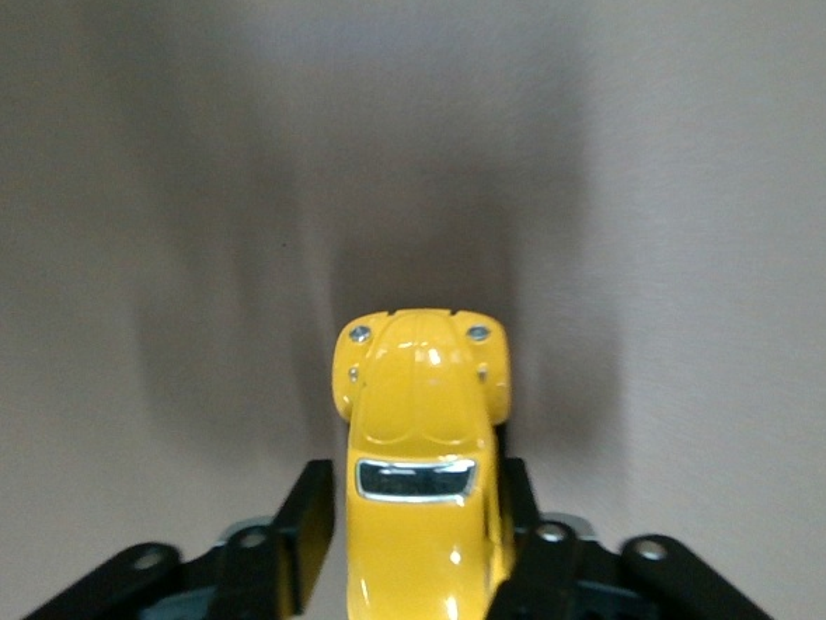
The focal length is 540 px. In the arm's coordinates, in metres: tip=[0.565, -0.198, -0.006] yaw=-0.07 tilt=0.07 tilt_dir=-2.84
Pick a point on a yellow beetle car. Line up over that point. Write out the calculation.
Yellow beetle car: pixel (421, 439)
Spot straight below the gripper: (416, 483)
Error right in the picture ~ 0.005 m
Error up in the picture ~ 0.025 m
Picture right, in the arm's axes = (cos(yaw), sin(yaw)) = (cos(-0.07), sin(-0.07)) = (0.998, -0.070)
Picture up, in the arm's axes = (-sin(yaw), cos(yaw)) = (0.070, 0.998)
Move = error right * picture right + error up * picture up = 0.005 * (0.998, -0.070) + 0.025 * (0.070, 0.998) = (0.007, 0.025) m
Goal = tip + move = (0.565, -0.198) + (0.007, 0.025) = (0.572, -0.173) m
Distance to move = sqrt(0.007**2 + 0.025**2) = 0.026 m
Lined up to begin with (within 0.02 m)? 0.026 >= 0.02, so no
